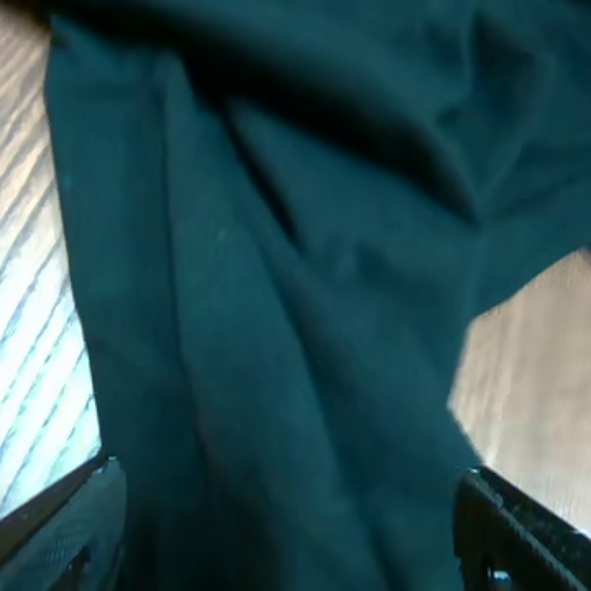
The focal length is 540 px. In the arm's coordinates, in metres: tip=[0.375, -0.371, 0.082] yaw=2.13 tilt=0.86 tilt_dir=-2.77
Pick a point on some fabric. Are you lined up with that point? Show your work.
Fabric: at (342, 158)
Where the gripper would land if it went straight down: (234, 495)
Error right in the picture ≈ 0.035 m
Error up in the picture ≈ 0.126 m
Picture right, in the arm's axes = (cos(yaw), sin(yaw)) = (cos(2.13), sin(2.13)) = (-0.531, 0.848)
Picture up, in the arm's axes = (-sin(yaw), cos(yaw)) = (-0.848, -0.531)
Move = error right × picture right + error up × picture up = 0.035 × (-0.531, 0.848) + 0.126 × (-0.848, -0.531) = (-0.125, -0.037) m
Target = tip + move = (0.375, -0.371) + (-0.125, -0.037) = (0.250, -0.408) m
Length of the move = √((-0.125)² + (-0.037)²) = 0.130 m
Lined up (within 0.02 m)? 0.130 ≥ 0.02, so no
